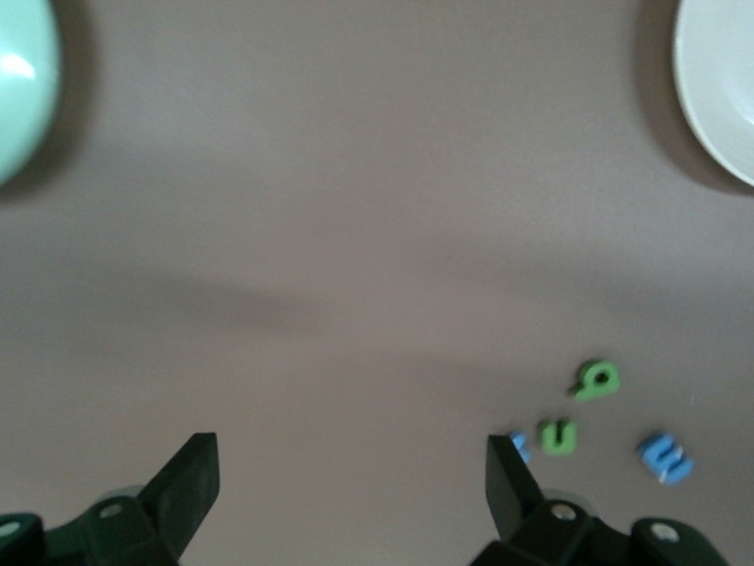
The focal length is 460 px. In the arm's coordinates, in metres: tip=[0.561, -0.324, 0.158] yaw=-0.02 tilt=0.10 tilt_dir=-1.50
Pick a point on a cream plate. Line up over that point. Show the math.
Cream plate: at (721, 94)
Going straight down, the gripper lands at: (363, 333)
Gap right in the picture ≈ 0.222 m
Gap up in the picture ≈ 0.151 m
Picture right, in the arm's axes = (cos(yaw), sin(yaw)) = (cos(-0.02), sin(-0.02)) = (1.000, -0.020)
Picture up, in the arm's axes = (-sin(yaw), cos(yaw)) = (0.020, 1.000)
Move = gap right × picture right + gap up × picture up = 0.222 × (1.000, -0.020) + 0.151 × (0.020, 1.000) = (0.225, 0.147) m
New position = tip + move = (0.561, -0.324) + (0.225, 0.147) = (0.786, -0.177) m
Length of the move = √(0.225² + 0.147²) = 0.269 m
Lined up before moving (within 0.02 m)? 0.269 ≥ 0.02, so no
